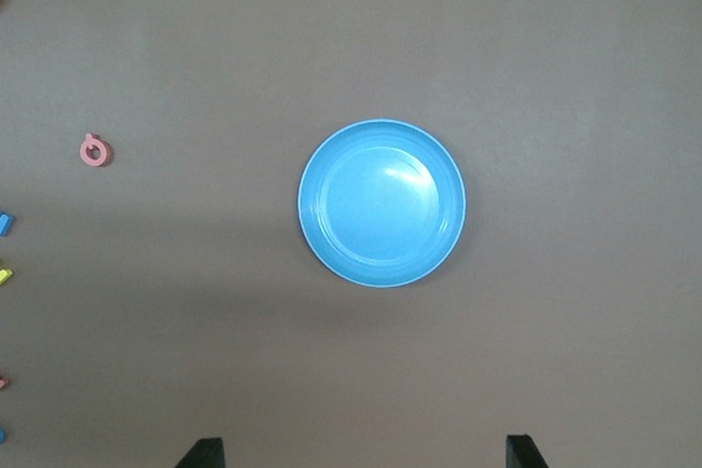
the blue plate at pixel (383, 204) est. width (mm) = 197
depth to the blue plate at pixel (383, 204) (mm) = 583
